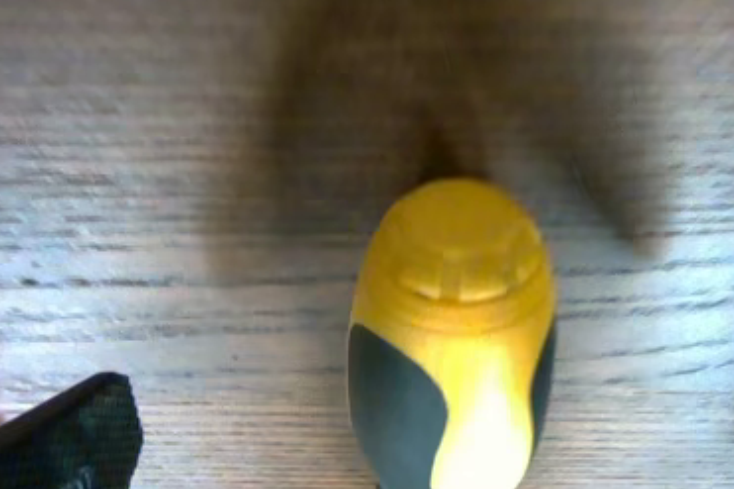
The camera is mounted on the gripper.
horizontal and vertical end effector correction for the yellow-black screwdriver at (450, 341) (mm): 2 right, 21 up
